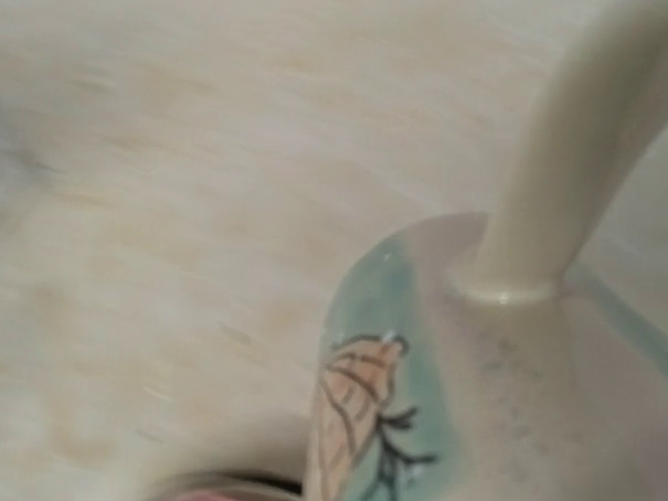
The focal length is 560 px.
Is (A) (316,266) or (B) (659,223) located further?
(A) (316,266)

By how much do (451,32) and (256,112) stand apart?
14.4 centimetres

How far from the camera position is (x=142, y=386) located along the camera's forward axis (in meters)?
0.338

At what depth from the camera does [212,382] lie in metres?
0.324

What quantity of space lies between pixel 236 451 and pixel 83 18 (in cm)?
44.8

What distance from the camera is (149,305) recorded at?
14.09 inches

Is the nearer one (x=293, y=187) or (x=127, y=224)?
(x=293, y=187)

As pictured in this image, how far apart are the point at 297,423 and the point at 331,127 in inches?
7.33

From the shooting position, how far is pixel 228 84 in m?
0.407

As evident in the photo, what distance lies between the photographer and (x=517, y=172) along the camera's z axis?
312mm

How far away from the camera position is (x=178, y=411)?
325 mm

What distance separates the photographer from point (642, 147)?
0.294 m

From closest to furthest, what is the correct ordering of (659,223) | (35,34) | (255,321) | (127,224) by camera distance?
(659,223) < (255,321) < (127,224) < (35,34)

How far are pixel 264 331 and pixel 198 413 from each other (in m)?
0.063

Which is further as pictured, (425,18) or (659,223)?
(425,18)

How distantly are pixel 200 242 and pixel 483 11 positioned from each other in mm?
245

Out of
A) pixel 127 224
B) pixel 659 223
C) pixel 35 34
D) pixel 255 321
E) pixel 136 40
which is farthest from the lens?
pixel 35 34

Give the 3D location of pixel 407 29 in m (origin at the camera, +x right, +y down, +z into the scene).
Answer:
(0.051, -0.153, 0.372)

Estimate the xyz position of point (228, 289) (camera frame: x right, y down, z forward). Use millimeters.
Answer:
(-65, 24, 343)

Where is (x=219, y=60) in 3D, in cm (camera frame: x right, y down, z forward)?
(-8.9, -14.8, 42.0)

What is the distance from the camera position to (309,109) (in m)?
0.373

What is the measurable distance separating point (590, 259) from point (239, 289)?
0.666 ft

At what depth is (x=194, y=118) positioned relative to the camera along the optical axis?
405mm
